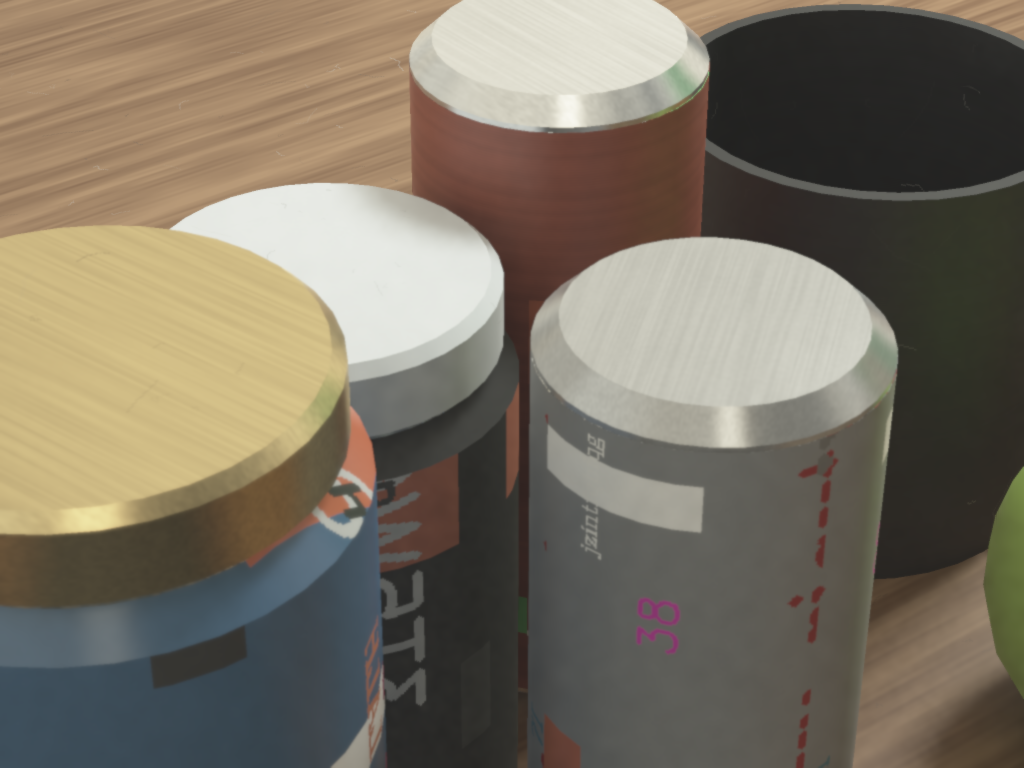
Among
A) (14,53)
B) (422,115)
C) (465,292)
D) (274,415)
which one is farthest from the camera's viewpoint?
(14,53)

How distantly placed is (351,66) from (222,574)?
42.6 cm

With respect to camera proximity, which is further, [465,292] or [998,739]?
[998,739]

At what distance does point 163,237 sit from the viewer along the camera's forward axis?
0.332 meters

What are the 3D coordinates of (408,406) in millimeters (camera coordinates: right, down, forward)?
(-16, 4, 374)

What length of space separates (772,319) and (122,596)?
0.350 ft

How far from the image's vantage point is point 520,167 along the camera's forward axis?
40.4 cm

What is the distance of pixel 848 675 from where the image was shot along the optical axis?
36.1 cm

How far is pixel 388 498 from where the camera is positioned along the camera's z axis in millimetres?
379

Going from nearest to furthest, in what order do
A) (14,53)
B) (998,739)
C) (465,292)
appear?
(465,292) < (998,739) < (14,53)

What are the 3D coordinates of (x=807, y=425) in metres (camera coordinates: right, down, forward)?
(0.040, 0.006, 0.325)

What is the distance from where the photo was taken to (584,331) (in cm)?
33.9

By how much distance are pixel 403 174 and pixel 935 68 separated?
0.176m

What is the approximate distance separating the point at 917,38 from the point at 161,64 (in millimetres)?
266

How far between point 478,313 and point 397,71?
33.1cm

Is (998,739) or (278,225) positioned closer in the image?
(278,225)

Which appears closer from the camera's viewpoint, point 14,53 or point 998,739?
point 998,739

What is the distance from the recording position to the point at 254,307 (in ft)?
1.040

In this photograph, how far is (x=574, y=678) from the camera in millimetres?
358

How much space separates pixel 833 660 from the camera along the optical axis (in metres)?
0.354

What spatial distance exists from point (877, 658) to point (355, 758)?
18.4 cm

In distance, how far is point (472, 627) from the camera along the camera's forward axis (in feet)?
1.333

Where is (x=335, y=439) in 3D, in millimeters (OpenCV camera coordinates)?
(-23, 7, 304)
